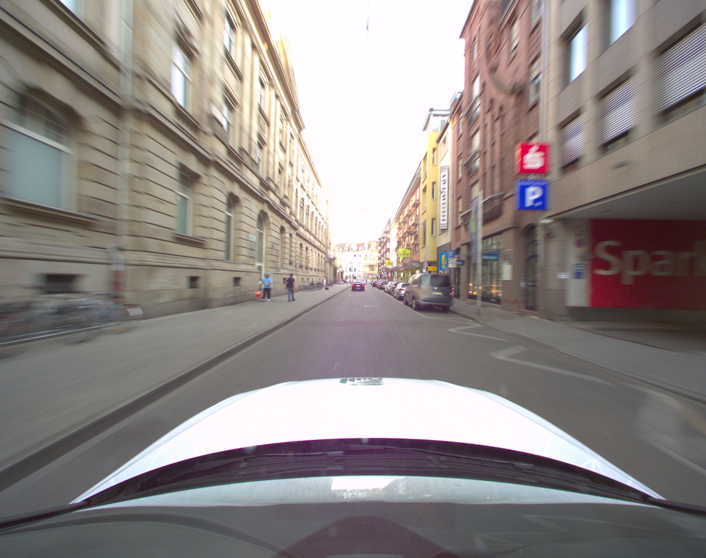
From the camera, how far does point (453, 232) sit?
22.3m

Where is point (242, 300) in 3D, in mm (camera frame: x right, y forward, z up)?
(-6219, 14276, -1202)

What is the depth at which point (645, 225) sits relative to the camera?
34.2ft

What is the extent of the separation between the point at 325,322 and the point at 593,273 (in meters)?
10.7

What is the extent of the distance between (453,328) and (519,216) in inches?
307

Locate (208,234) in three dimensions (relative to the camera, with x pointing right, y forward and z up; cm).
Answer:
(-665, 1175, 190)

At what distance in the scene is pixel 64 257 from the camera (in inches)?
259

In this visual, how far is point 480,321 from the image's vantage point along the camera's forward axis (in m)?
10.7

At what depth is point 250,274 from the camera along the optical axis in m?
15.4

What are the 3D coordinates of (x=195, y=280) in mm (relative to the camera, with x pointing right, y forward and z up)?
(-6756, 11024, -122)

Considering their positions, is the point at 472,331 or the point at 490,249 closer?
the point at 472,331

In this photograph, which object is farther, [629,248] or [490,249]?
[490,249]

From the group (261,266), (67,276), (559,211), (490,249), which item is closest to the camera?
(67,276)

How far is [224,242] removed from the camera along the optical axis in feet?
41.9

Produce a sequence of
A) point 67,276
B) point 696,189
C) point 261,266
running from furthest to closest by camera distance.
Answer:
point 261,266, point 696,189, point 67,276

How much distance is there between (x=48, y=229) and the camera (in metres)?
6.48

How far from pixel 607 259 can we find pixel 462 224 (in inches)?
389

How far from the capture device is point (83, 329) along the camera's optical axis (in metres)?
5.42

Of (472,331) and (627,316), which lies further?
(627,316)

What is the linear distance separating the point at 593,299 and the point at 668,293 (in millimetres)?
2876

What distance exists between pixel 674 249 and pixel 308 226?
33.6 meters

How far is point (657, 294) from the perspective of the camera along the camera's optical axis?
10.4m

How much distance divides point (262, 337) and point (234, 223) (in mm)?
9652
